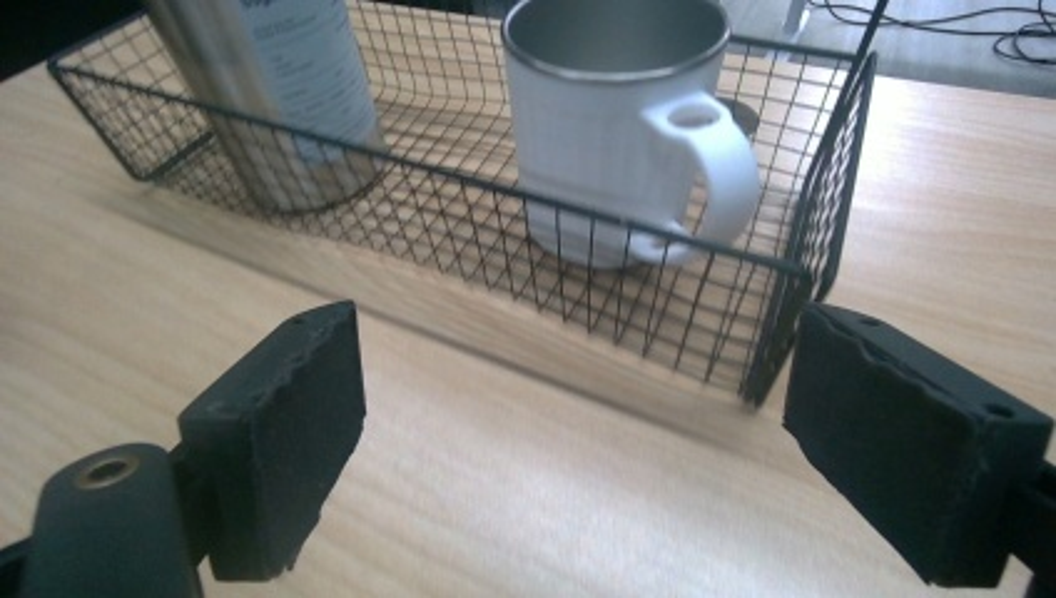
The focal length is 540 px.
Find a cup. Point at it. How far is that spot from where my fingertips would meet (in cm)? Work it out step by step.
Where the fingertips would meet: at (569, 340), depth ≈ 11.2 cm
Cup: at (626, 128), depth ≈ 19.1 cm
Ahead = object depth - fingertip depth = 19.1 - 11.2 = 7.9 cm
Right of the fingertips ≈ 2.7 cm
Down from the fingertips ≈ -6.9 cm
Total distance = sqrt(ahead^2 + right^2 + down^2) = sqrt(7.9^2 + 2.7^2 + (-6.9)^2) = 10.8 cm
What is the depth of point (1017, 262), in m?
0.247
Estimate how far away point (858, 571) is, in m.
0.173
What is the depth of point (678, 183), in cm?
21.6
